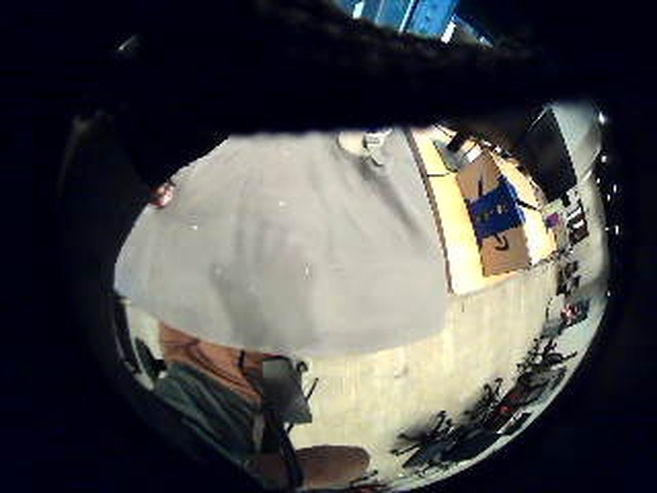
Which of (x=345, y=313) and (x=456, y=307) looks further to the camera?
(x=456, y=307)

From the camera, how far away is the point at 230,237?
262mm

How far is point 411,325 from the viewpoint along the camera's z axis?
0.803ft

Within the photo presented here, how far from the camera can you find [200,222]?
26.1 centimetres

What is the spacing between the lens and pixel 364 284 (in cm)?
26.4

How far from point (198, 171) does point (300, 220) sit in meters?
0.291

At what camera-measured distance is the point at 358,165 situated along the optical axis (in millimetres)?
364

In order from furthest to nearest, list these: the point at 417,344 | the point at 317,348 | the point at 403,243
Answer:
the point at 417,344 > the point at 403,243 > the point at 317,348

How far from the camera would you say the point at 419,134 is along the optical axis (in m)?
0.528

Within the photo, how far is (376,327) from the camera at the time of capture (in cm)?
23.8

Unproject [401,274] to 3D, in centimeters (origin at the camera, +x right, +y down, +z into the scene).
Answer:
(13.3, 9.5, 28.0)

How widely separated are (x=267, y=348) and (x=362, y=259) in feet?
0.734

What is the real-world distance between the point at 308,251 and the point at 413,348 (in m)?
0.957

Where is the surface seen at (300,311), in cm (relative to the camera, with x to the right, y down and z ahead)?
(-5.0, 14.1, 23.5)

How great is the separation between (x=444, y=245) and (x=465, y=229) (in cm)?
11.0

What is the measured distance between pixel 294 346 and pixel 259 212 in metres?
0.244

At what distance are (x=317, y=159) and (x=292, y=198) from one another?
0.120 meters

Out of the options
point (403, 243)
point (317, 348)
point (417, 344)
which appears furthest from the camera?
point (417, 344)

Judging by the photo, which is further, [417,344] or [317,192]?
[417,344]

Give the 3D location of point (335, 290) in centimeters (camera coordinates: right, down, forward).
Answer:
(0.7, 11.1, 25.5)

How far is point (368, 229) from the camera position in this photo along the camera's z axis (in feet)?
1.000

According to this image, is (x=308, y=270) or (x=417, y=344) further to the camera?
(x=417, y=344)

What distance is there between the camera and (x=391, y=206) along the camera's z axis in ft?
1.089
